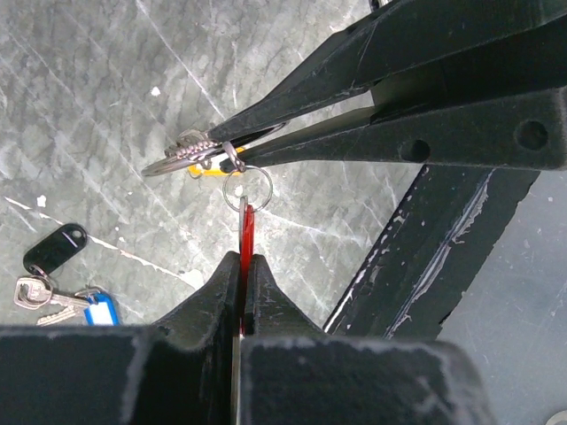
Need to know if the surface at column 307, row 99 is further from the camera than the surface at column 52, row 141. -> No.
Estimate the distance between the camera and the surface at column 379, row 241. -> It's 35.1 centimeters away.
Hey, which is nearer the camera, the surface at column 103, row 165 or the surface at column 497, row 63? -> the surface at column 497, row 63
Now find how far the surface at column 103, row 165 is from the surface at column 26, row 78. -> It's about 7.2 centimeters.
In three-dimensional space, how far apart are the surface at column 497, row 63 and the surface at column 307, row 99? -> Estimated: 5.7 centimeters.
